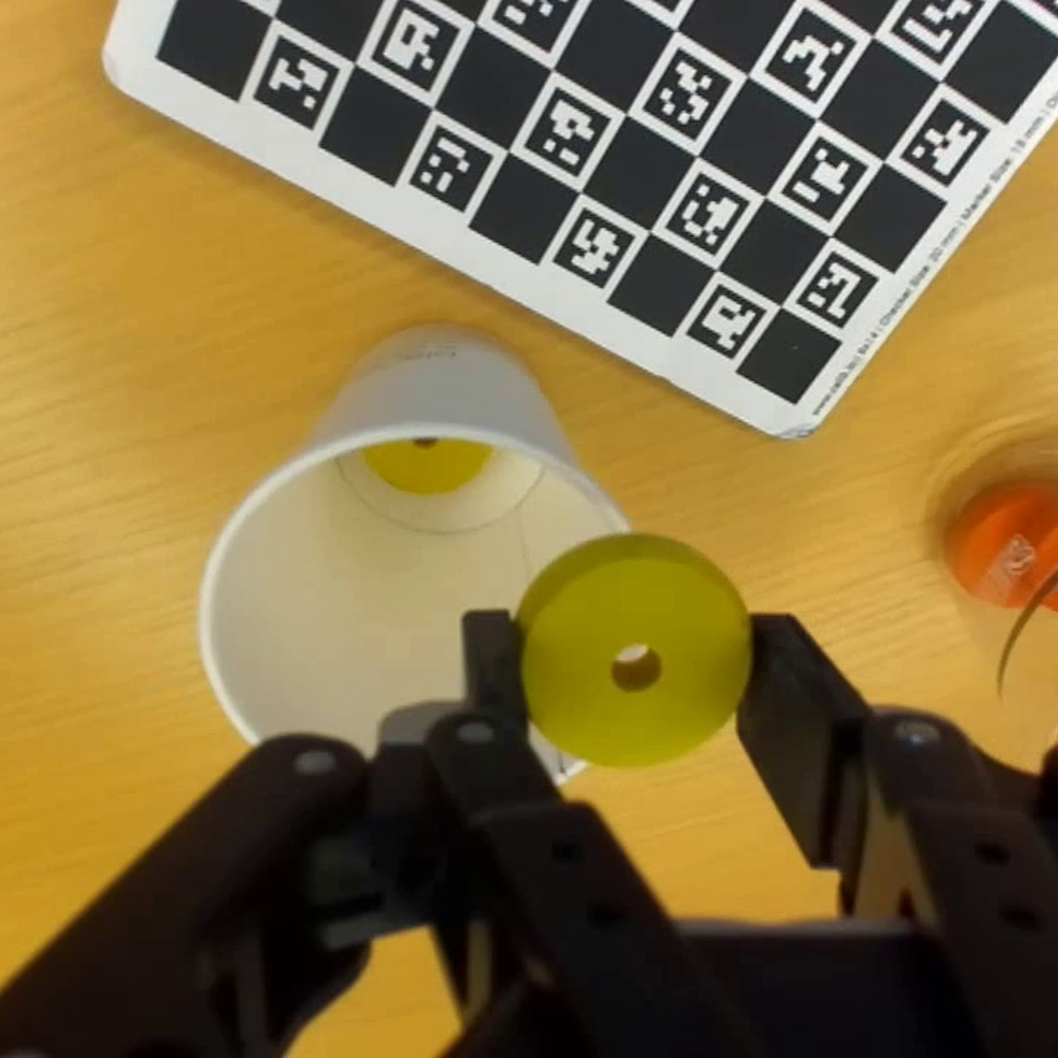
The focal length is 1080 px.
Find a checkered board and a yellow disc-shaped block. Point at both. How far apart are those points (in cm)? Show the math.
Checkered board: pixel (704, 171), depth ≈ 25.6 cm
Yellow disc-shaped block: pixel (632, 612), depth ≈ 15.7 cm
Difference in the image plane ≈ 10.4 cm
Depth difference = 25.6 - 15.7 = 9.9 cm
Distance = sqrt(difference in the image plane^2 + depth difference^2) = sqrt(10.4^2 + 9.9^2) = 14.4 cm
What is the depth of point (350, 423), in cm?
20.5
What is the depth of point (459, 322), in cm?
28.8
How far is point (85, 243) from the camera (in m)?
0.283
